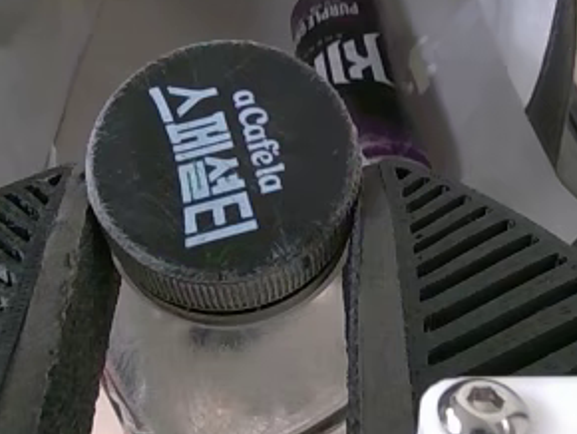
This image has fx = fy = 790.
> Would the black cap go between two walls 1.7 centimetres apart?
Nope
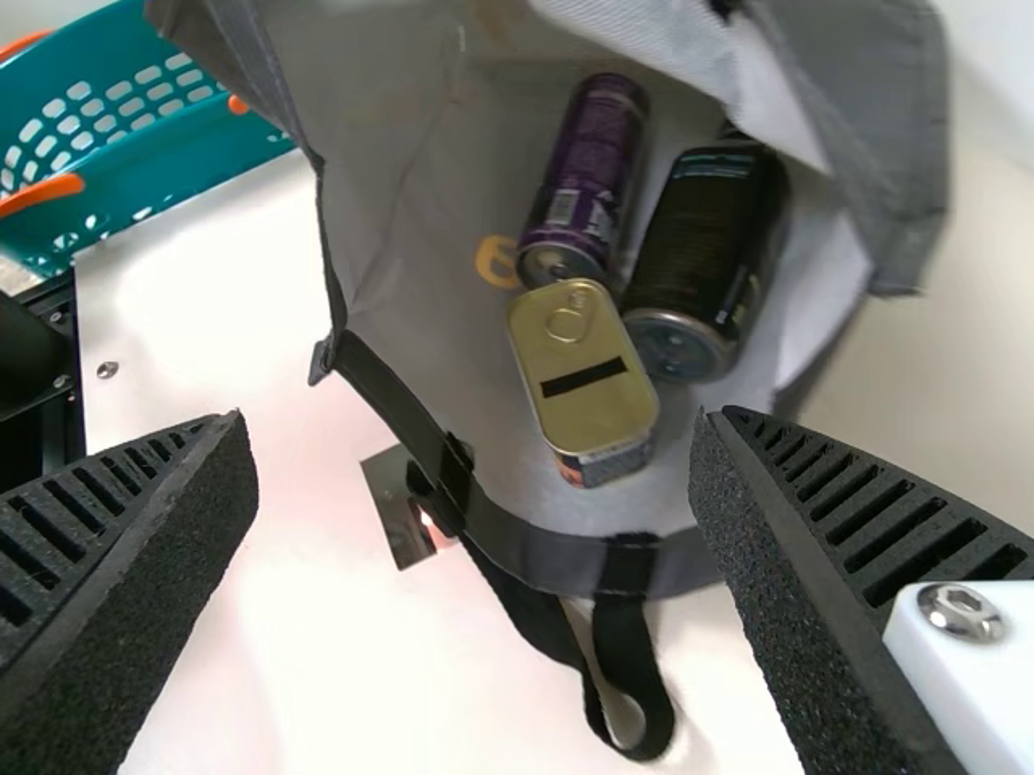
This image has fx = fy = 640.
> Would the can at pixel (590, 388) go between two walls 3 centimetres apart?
Nope
